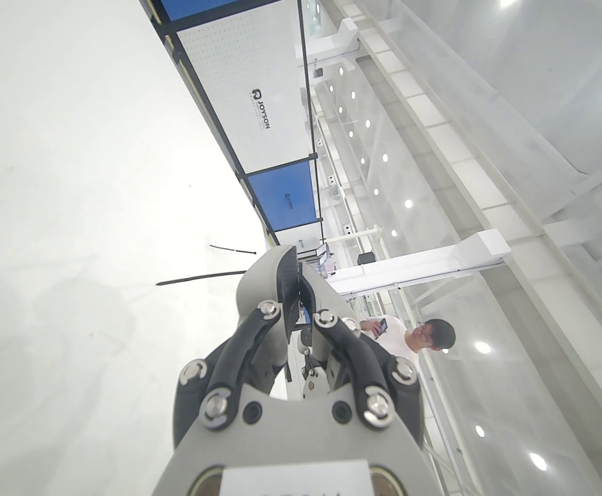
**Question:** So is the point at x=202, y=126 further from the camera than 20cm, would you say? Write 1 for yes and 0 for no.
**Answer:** 1

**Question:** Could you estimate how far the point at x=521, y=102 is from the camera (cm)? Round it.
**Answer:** about 274cm

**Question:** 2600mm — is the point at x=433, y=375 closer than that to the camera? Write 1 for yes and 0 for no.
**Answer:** 0

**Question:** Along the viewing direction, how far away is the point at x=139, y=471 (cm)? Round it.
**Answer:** about 15cm

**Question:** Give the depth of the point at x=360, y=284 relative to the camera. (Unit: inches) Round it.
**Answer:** about 133in

